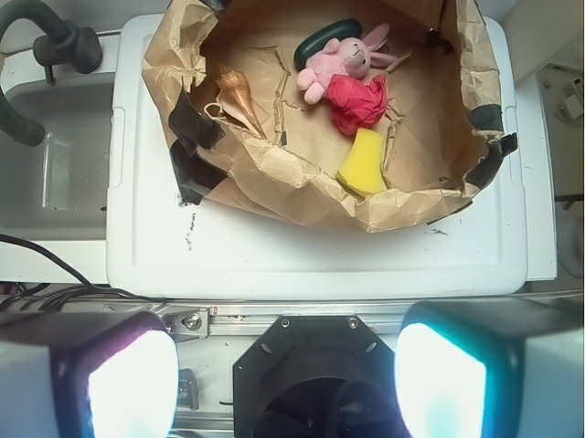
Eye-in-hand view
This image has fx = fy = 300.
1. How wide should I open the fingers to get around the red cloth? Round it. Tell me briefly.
5 centimetres wide.
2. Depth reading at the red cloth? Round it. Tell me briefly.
Approximately 25 centimetres.
